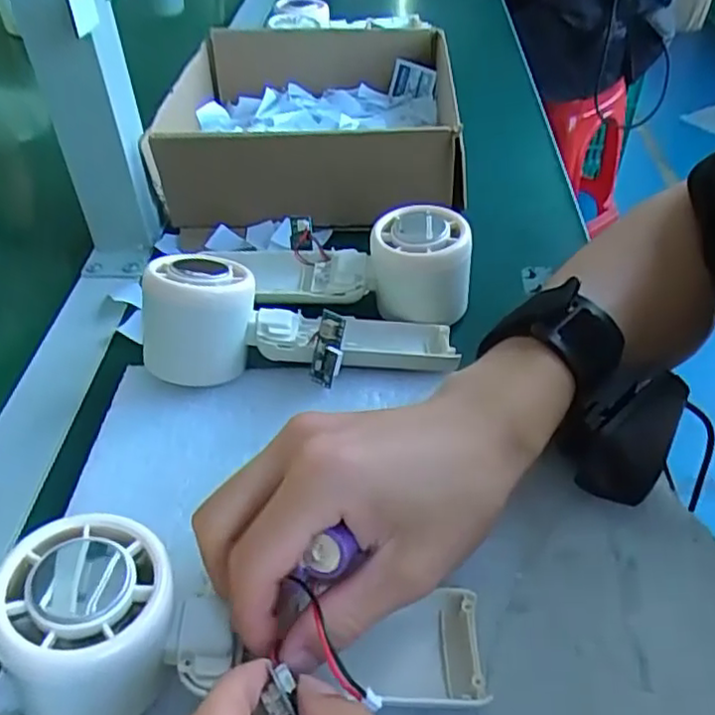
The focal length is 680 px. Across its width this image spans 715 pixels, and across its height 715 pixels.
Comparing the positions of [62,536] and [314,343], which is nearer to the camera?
[62,536]

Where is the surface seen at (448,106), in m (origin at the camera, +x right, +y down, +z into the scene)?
(0.074, -0.204, 0.553)

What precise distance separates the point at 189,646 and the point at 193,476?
98 millimetres

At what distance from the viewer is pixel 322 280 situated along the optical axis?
402 millimetres

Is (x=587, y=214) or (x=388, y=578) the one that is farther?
(x=587, y=214)

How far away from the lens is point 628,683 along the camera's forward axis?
0.24 metres

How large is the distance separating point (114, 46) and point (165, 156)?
0.07 m

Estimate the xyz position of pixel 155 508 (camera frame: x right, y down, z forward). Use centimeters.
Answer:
(-9.1, 6.8, 30.4)

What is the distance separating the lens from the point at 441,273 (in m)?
0.37

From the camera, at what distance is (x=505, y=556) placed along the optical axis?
28.3cm

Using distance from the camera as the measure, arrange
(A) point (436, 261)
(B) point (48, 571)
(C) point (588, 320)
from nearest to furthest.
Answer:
(B) point (48, 571) < (C) point (588, 320) < (A) point (436, 261)

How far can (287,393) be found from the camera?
0.35 m

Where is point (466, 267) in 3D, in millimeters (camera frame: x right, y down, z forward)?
(60, -49, 373)

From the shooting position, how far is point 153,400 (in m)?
0.34

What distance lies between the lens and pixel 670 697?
24.0 cm

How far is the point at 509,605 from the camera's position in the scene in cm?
26.8

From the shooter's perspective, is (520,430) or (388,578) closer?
(388,578)

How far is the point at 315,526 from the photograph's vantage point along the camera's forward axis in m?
0.22

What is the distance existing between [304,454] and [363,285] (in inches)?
7.25

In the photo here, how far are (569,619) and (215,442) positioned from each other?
6.96 inches

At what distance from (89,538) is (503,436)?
151mm

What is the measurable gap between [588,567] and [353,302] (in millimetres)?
192

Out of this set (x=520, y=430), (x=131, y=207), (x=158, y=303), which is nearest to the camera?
(x=520, y=430)
